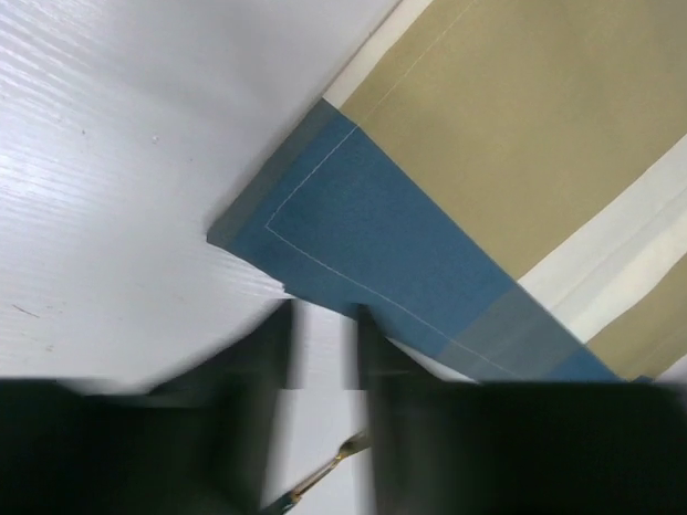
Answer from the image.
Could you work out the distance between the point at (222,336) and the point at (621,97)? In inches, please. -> about 10.0 in
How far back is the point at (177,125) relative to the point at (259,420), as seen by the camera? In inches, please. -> about 3.1 in
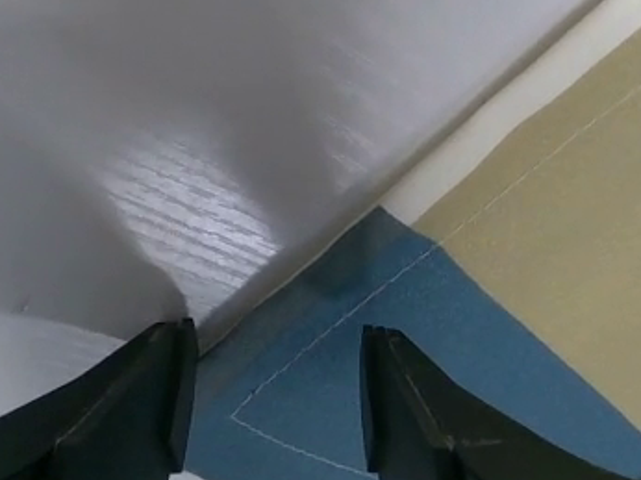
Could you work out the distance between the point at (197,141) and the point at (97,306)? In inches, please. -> about 1.5 in
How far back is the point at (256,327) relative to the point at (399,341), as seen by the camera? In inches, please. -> about 0.9 in
